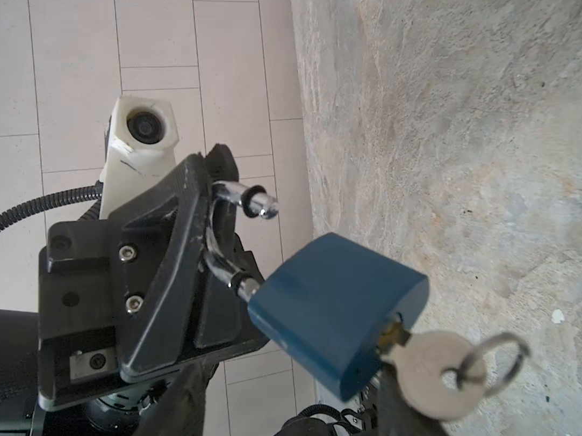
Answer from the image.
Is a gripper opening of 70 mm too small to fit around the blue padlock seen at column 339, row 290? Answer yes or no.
No.
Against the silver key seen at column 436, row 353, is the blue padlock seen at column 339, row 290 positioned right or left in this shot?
Left.
